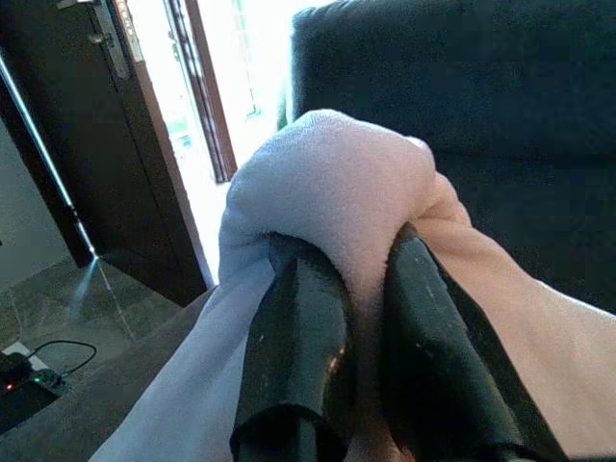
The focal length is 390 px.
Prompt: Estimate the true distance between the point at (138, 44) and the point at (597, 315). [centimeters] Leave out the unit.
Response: 100.9

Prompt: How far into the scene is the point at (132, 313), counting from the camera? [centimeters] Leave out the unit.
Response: 144.3

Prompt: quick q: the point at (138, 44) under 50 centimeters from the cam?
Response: no

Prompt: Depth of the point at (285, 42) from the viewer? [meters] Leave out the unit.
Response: 0.579

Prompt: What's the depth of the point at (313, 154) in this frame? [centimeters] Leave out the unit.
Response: 7.7

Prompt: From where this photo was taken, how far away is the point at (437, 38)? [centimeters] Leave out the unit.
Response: 42.9

